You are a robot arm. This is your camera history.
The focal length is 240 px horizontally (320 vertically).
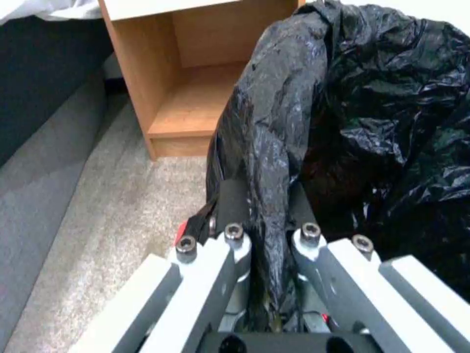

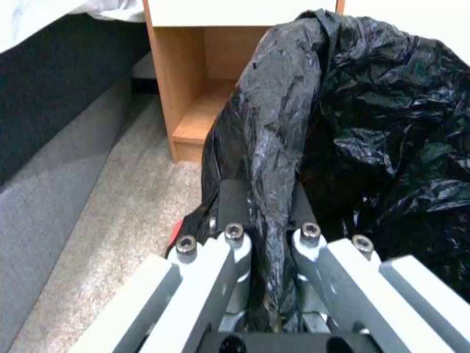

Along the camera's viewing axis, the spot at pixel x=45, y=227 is 17.7 inches out.
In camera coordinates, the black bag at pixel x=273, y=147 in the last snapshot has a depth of 4.1 inches.
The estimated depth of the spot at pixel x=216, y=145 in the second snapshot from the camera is 6.1 inches.
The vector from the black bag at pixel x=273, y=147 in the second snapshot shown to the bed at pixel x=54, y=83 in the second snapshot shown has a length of 18.0 inches.
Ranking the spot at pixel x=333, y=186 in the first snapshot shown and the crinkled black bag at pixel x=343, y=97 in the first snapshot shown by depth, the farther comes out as the spot at pixel x=333, y=186 in the first snapshot shown.
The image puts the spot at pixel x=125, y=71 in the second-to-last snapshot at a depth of 20.9 inches.
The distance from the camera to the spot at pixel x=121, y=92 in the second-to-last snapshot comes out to 37.1 inches.
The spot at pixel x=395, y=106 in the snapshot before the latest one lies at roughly 6.9 inches from the camera.
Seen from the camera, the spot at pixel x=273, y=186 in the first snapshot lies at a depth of 3.9 inches.
